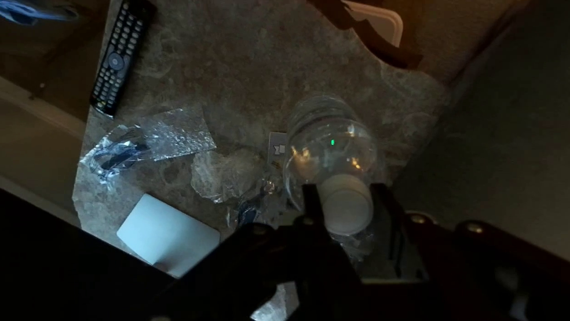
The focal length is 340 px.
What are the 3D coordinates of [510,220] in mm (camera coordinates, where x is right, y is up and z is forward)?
(261, -69, 386)

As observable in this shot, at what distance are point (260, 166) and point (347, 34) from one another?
0.244 m

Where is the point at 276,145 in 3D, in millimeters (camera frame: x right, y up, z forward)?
(-15, 25, 561)

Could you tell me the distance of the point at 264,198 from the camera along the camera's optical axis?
0.554 meters

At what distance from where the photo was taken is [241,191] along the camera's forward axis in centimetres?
53.2

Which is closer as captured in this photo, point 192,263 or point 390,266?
point 390,266

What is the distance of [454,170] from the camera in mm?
417

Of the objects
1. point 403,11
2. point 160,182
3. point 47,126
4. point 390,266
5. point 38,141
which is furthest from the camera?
point 47,126

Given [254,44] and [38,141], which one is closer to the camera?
[254,44]

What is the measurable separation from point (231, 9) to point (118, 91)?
9.32 inches

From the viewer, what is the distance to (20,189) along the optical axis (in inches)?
38.57

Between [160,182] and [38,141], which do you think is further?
[38,141]

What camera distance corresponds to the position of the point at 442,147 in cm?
44.3

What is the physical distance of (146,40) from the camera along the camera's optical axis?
546 mm

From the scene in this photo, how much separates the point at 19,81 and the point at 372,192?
1.649 m

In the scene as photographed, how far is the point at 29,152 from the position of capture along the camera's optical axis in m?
1.125

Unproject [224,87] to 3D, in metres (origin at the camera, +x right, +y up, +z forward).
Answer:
(-0.100, 0.120, 0.549)

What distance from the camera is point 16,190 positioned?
0.975m

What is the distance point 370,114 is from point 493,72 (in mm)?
168

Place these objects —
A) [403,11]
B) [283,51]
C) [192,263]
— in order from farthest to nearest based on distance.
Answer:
[403,11]
[192,263]
[283,51]

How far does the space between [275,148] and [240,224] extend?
14.0 cm

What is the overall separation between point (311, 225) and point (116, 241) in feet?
2.401

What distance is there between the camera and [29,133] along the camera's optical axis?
1.206 m
